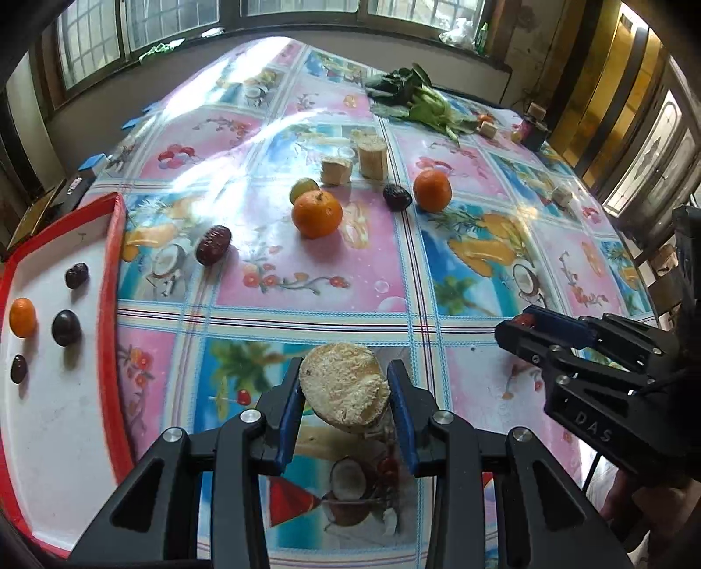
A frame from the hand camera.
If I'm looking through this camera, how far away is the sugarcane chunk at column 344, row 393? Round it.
0.10 metres
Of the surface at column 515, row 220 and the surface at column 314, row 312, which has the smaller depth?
the surface at column 314, row 312
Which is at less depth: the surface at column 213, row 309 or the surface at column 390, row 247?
the surface at column 213, row 309
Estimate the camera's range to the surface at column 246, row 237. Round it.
0.19 metres
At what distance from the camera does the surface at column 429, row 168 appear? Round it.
0.26 metres
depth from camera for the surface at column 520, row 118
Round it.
0.46 metres
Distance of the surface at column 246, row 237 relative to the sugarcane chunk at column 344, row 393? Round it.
0.15 metres
